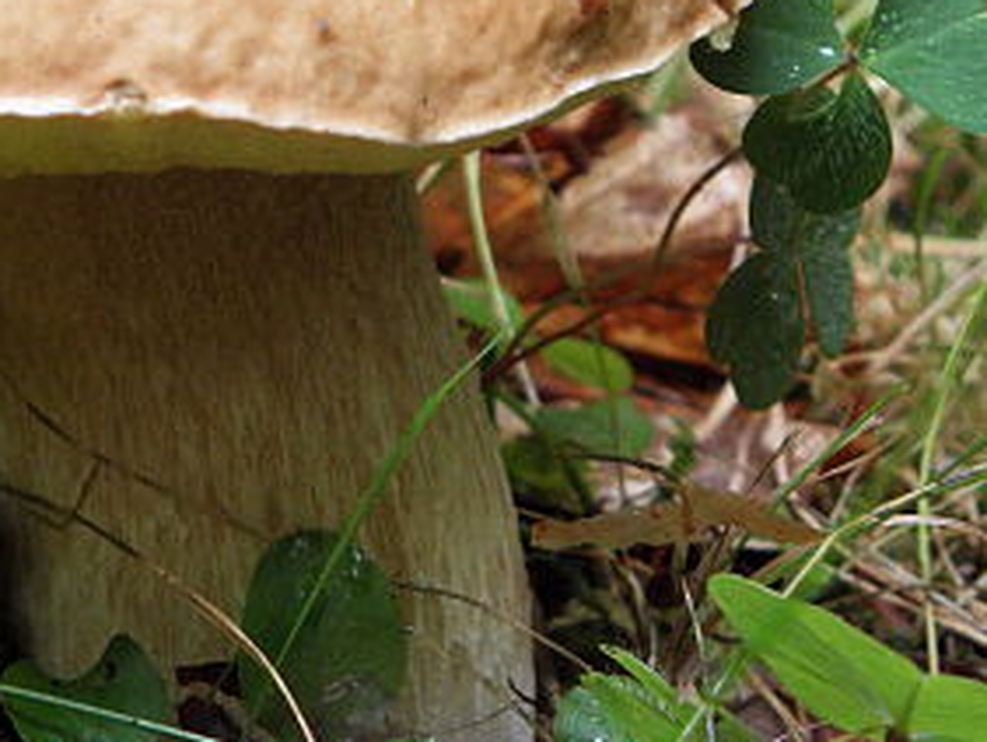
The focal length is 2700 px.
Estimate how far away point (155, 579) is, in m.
0.26
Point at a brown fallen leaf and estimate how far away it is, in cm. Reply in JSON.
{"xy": [677, 523], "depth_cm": 26.7}
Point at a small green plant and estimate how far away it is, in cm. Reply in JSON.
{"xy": [841, 134], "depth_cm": 26.6}
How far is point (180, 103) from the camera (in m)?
0.21
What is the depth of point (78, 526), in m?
0.26
